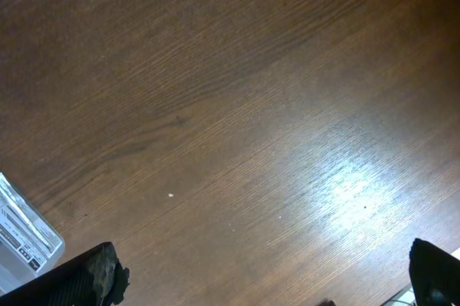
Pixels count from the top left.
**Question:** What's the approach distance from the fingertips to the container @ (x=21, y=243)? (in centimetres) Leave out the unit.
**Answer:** 12

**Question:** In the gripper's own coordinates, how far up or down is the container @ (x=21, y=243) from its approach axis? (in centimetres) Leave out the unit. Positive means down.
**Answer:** 10

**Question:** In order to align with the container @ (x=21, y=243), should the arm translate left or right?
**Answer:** left

